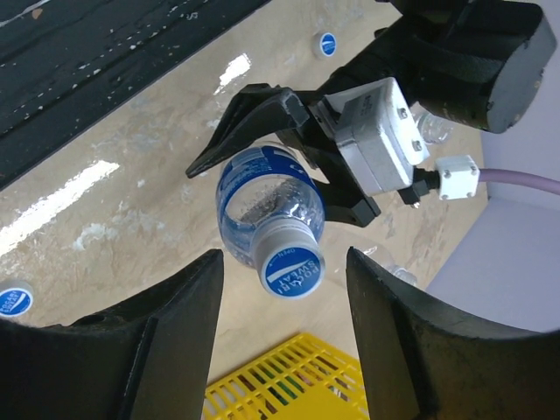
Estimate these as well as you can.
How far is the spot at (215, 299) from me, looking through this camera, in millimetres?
Estimated at 134 millimetres.

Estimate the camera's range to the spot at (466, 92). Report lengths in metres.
0.20 metres from the camera.

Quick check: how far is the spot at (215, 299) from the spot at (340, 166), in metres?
It comes to 0.13 metres.

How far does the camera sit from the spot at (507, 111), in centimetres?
Depth: 21 centimetres.

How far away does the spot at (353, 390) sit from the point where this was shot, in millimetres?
449 millimetres from the camera.

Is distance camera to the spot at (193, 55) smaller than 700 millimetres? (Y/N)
Y.

